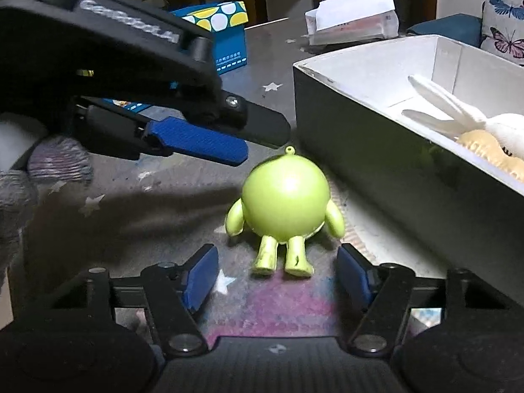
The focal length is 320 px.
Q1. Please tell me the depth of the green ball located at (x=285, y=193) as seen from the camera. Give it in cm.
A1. 15.4 cm.

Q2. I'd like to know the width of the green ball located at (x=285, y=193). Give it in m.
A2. 0.048 m.

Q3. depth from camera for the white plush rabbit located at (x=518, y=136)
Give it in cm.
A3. 17.0 cm.

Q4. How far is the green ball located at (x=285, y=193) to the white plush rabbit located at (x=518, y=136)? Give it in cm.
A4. 16.8 cm.

